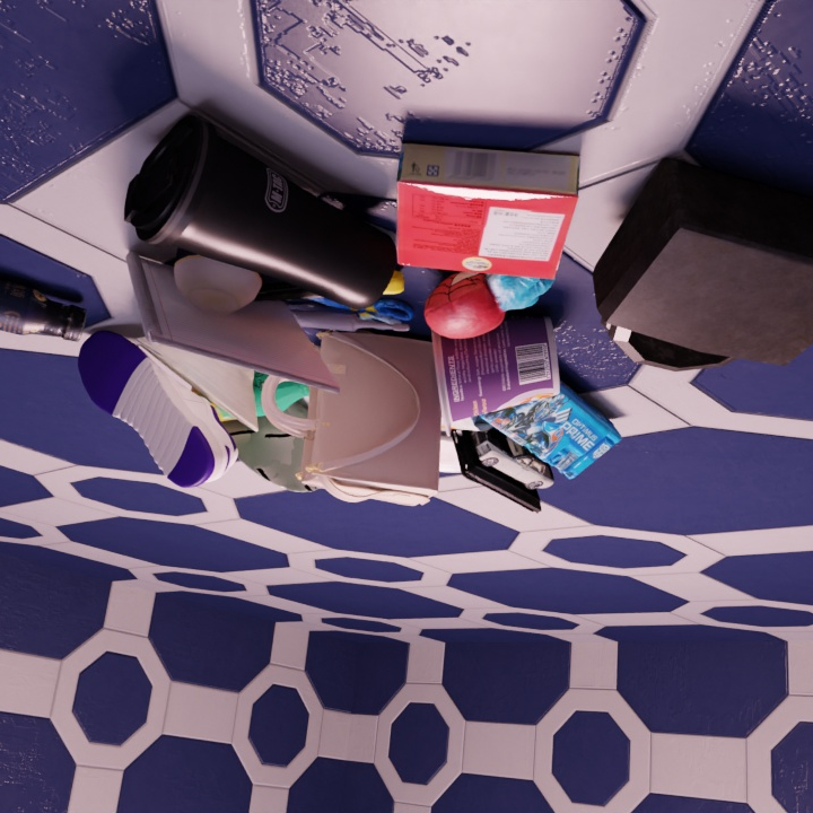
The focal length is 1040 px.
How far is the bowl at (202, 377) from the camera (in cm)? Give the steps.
Endpoints: (141, 338), (256, 430)
Actual size: about 17.3 cm
Apparent size = sqrt((256 - 141)^2 + (430 - 338)^2) = 147 px
Distance from the camera = focal length * actual size / apparent size = 1040 * 17.3 / 147 = 122.4 cm
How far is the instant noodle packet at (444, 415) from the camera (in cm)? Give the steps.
Endpoints: (304, 397), (478, 429)
Actual size: about 22.7 cm
Apparent size = sqrt((478 - 304)^2 + (429 - 397)^2) = 177 px
Distance from the camera = focal length * actual size / apparent size = 1040 * 22.7 / 177 = 133.4 cm
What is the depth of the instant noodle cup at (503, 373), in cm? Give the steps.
Endpoints: (437, 384), (557, 358)
Actual size: about 13.0 cm
Apparent size = sqrt((557 - 437)^2 + (384 - 358)^2) = 123 px
Distance from the camera = focal length * actual size / apparent size = 1040 * 13.0 / 123 = 109.9 cm
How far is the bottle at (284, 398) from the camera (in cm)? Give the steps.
Endpoints: (218, 406), (304, 400)
Actual size: about 10.6 cm
Apparent size = sqrt((304 - 218)^2 + (406 - 400)^2) = 86 px
Distance from the camera = focal length * actual size / apparent size = 1040 * 10.6 / 86 = 128.2 cm
